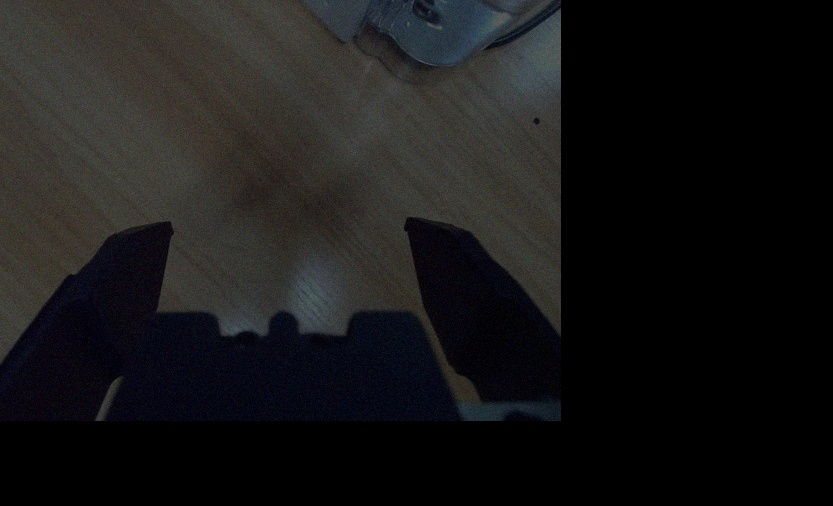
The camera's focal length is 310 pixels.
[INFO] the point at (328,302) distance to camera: 21.7cm
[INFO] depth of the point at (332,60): 22.5cm
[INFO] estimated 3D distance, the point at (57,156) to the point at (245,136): 12.8cm
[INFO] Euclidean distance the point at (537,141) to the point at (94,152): 31.0cm
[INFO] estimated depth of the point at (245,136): 22.1cm
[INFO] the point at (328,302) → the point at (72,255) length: 18.0cm
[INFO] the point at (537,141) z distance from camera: 22.5cm
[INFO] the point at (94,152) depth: 21.7cm
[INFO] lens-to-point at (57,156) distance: 21.6cm
